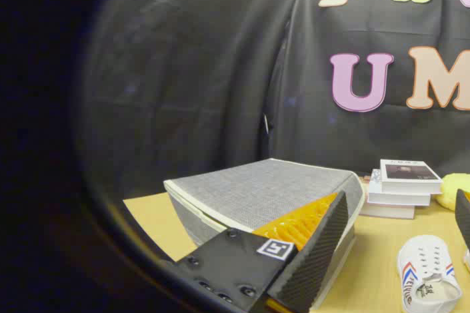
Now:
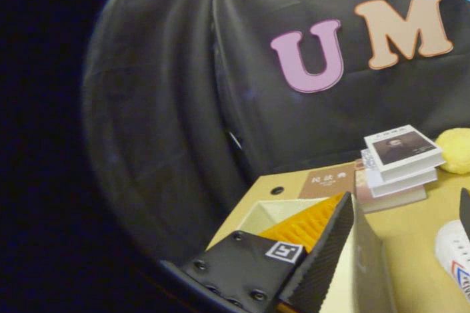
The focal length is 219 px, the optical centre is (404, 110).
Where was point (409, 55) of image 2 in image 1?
[443, 104]
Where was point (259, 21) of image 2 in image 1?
[327, 35]
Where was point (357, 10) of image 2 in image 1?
[411, 51]
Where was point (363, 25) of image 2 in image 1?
[412, 66]
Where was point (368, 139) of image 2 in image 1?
[383, 161]
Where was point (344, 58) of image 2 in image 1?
[387, 90]
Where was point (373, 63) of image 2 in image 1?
[410, 102]
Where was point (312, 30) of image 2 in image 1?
[368, 57]
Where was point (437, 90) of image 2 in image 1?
[458, 140]
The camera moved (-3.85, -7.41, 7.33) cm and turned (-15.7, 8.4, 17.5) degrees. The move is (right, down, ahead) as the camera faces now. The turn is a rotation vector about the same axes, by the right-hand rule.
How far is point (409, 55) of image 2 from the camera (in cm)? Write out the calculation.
In image 1: (443, 104)
Lens distortion: too large to triangulate
Depth ≈ 87.5 cm
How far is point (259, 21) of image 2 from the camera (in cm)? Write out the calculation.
In image 1: (327, 35)
Lens distortion: too large to triangulate
Depth ≈ 72.1 cm
